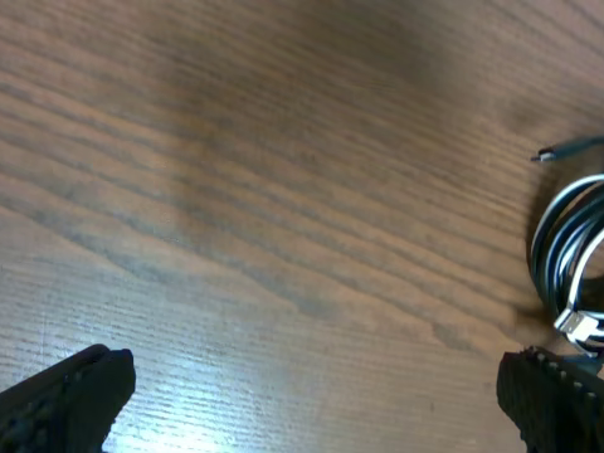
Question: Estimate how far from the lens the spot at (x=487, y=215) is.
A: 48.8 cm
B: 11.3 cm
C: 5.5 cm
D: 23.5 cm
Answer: D

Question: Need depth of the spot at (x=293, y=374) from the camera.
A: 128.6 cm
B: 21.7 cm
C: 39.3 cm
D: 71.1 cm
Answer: B

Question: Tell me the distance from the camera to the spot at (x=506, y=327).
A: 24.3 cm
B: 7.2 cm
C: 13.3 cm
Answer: A

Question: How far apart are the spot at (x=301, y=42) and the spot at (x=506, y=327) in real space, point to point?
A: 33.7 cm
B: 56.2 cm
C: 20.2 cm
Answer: C

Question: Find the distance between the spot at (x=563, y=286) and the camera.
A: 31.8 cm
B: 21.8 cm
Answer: B

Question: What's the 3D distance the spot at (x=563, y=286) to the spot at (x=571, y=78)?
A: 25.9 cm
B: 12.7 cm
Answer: B

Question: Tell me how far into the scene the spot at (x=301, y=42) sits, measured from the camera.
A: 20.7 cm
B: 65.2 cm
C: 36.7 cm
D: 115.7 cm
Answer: A

